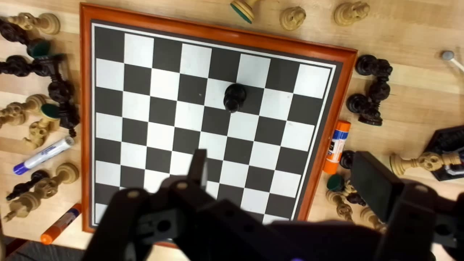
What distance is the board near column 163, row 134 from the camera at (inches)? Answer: 15.8 inches
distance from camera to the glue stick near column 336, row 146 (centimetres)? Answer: 38.5 centimetres
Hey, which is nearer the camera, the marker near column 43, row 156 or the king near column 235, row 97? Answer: The king
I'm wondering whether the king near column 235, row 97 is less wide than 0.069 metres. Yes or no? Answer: Yes
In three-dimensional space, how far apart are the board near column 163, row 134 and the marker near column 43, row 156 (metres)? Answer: 0.207 metres
